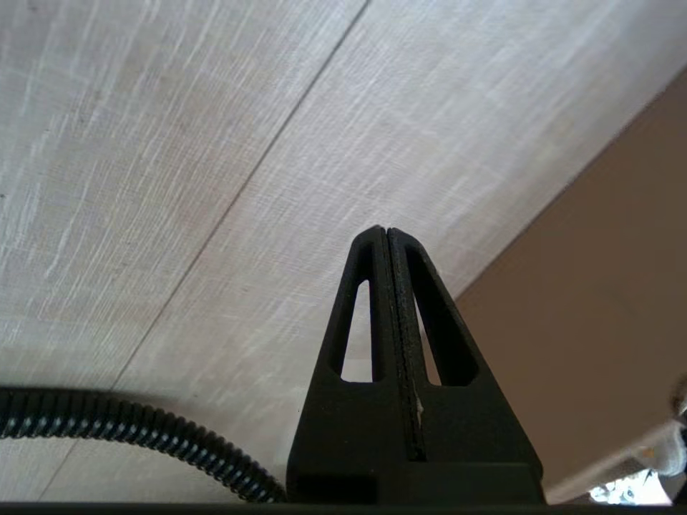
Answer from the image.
Query: Am I right that pixel (68, 395) is closer to the camera than pixel (210, 399), or not? Format: JSON
Result: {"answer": true}
Query: Report the depth value at pixel (491, 337). Measure in inches. Format: JSON
Result: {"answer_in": 11}
Query: Tell me how far into the scene pixel (119, 61) sits, measured from the camera. Measure in inches. Format: JSON
Result: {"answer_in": 5}
Query: Camera distance of pixel (78, 156)? Measure in inches. Format: JSON
Result: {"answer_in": 6}
Query: How much distance separates the camera from pixel (572, 139)? Measure in inches. Format: JSON
Result: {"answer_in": 9}
